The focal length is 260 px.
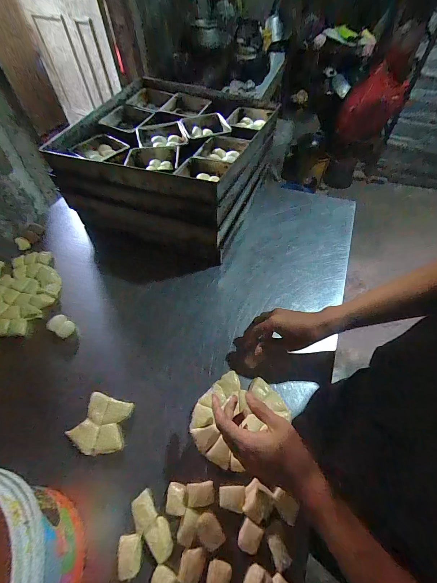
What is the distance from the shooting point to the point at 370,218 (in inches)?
75.07

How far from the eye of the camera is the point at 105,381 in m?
0.502

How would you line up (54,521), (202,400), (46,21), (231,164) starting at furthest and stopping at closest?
1. (46,21)
2. (231,164)
3. (202,400)
4. (54,521)

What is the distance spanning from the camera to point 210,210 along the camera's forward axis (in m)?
0.564

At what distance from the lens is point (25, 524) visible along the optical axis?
27.2cm

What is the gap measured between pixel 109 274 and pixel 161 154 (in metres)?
0.321

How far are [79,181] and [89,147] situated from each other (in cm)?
11.8

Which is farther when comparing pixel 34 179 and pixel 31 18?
pixel 31 18

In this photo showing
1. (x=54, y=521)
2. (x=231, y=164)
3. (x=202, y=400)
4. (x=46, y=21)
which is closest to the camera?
(x=54, y=521)

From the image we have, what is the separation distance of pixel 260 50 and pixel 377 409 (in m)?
2.033

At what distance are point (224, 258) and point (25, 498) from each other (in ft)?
1.783

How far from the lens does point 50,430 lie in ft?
1.497

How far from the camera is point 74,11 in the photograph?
4.579 feet

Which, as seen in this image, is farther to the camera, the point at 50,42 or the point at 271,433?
the point at 50,42

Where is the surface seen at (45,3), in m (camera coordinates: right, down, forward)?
(-0.955, -1.590, 1.456)

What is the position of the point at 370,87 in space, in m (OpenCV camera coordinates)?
(1.241, -1.672, 2.157)

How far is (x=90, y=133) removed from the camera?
665 mm

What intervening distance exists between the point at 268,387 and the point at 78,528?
347 millimetres

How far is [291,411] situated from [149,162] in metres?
0.621

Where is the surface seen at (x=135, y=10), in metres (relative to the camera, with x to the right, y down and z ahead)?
(-0.489, -1.644, 1.543)

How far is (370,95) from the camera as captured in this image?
7.038 ft

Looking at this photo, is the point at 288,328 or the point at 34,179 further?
the point at 34,179

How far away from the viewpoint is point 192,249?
67.1cm
